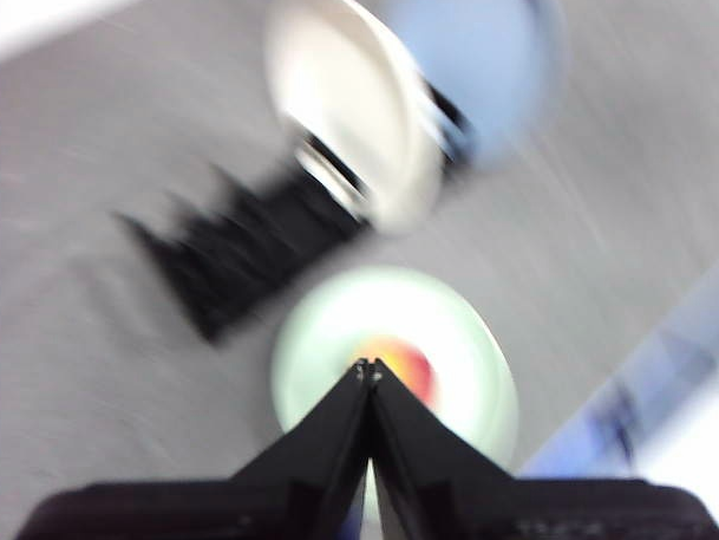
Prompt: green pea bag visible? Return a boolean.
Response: False

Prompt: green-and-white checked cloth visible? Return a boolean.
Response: False

